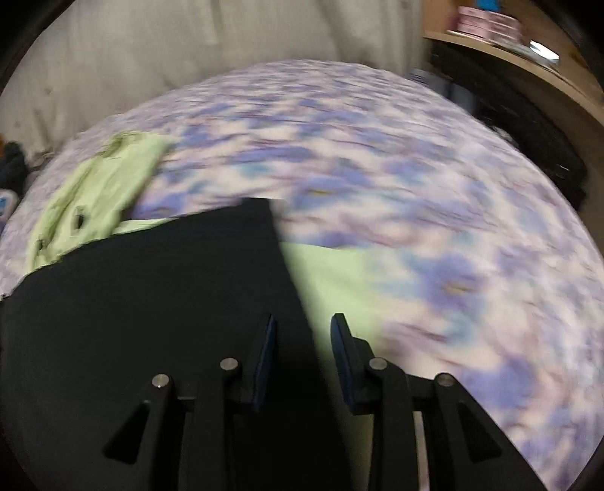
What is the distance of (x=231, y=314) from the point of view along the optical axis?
125 millimetres

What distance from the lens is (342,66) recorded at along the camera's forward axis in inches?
22.83

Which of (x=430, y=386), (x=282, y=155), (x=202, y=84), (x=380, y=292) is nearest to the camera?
(x=430, y=386)

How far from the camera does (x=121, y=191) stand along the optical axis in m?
0.183

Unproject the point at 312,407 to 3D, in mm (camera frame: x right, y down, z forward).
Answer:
(5, 72, 97)

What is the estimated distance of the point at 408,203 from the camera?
0.608 feet

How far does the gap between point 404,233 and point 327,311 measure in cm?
8.8

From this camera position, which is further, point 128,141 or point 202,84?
point 202,84

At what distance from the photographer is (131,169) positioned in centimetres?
20.0

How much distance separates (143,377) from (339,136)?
0.991 ft

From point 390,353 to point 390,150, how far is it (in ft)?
0.730

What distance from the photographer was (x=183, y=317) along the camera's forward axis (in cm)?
12.3

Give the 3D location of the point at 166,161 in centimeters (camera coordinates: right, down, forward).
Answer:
(-18.0, -12.9, 24.7)

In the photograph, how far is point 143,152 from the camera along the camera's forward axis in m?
0.220

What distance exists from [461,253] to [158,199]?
284 mm

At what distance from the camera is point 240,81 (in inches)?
19.51

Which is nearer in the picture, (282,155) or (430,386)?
(430,386)
